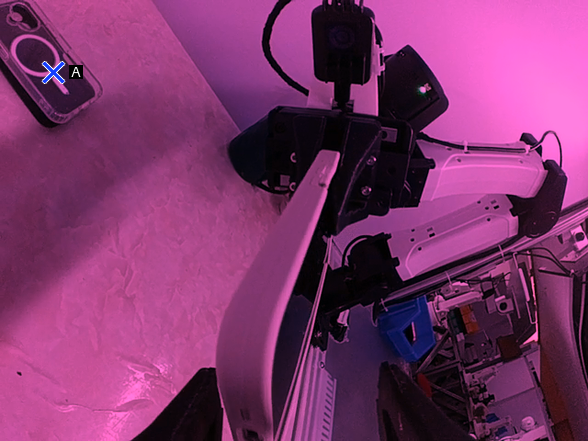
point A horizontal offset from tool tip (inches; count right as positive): -9
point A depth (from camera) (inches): 8
